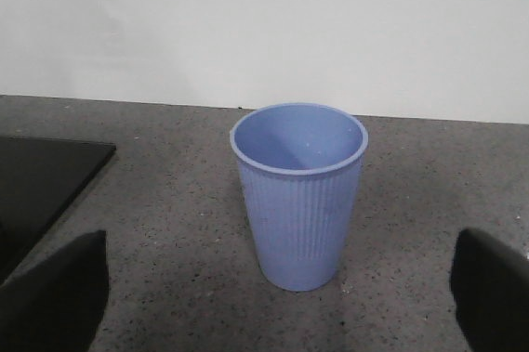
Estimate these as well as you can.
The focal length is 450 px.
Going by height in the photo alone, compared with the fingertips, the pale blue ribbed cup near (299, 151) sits higher.
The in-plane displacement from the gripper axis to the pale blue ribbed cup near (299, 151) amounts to 0.012 m to the right and 0.049 m down.
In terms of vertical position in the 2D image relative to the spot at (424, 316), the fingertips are further up.
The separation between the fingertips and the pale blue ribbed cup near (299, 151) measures 0.203 m.
